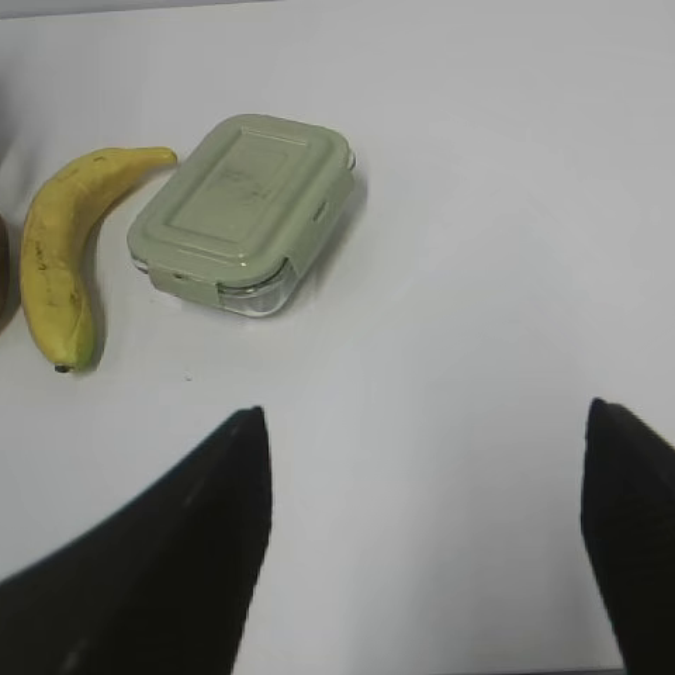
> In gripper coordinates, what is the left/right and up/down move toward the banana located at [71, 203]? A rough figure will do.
left: 23 cm; down: 5 cm
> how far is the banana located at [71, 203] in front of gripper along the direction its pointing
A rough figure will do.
roughly 36 cm
